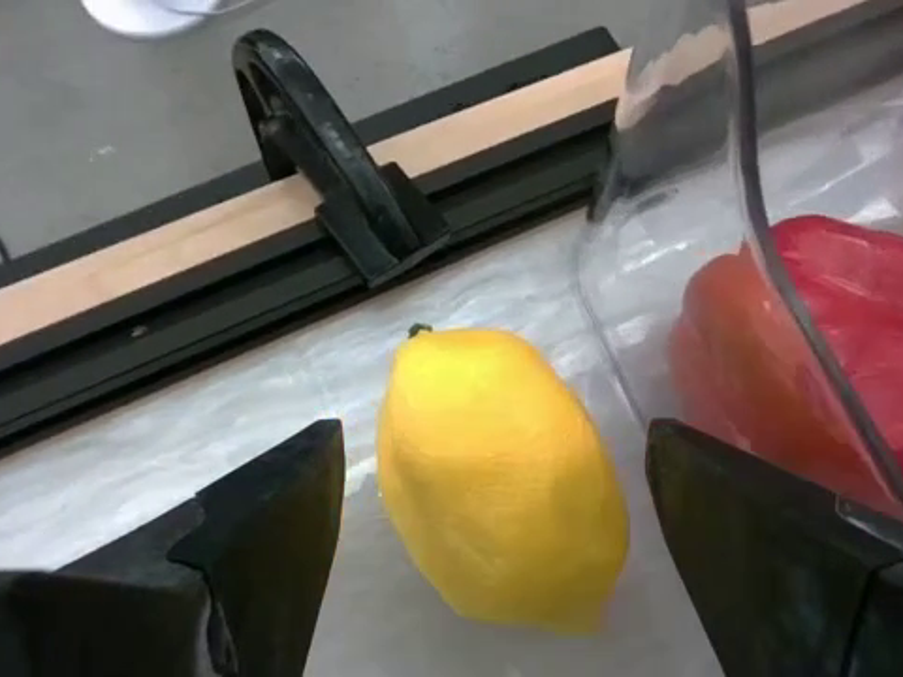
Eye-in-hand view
To push the yellow lemon at pixel 503,478 toward the red pepper at pixel 887,358, should I put my hand on the right or left side of the yellow lemon at pixel 503,478, as seen from the camera?
left

If the yellow lemon at pixel 503,478 drifted to the left in the image and the red pepper at pixel 887,358 didn't move, would the two get closer horizontally?
no

